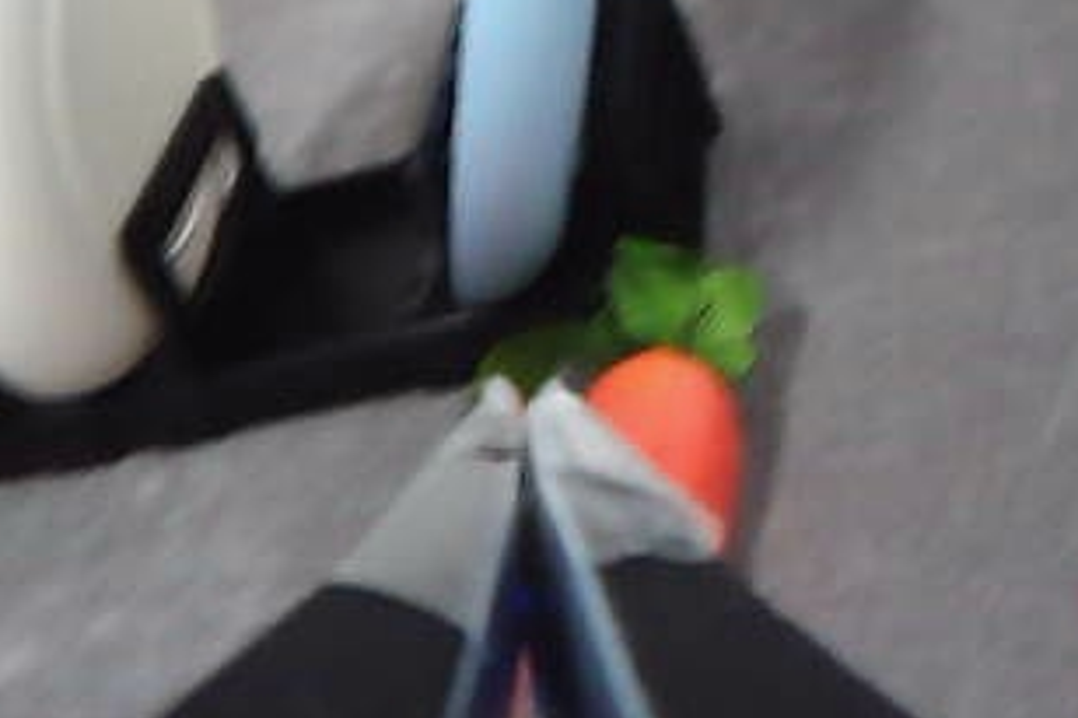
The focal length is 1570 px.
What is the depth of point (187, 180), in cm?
51.3
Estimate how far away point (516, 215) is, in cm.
41.5
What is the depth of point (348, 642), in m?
0.089
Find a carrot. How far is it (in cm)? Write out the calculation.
Position in the image: (659, 397)
Edge pixels: (628, 359), (741, 478)
Size in pixels = √((741 − 628)² + (478 − 359)²) = 164 px
Actual size ≈ 4.0 cm
Depth = focal length × actual size ÷ size in pixels = 1570 × 4.0 ÷ 164 = 38.3 cm
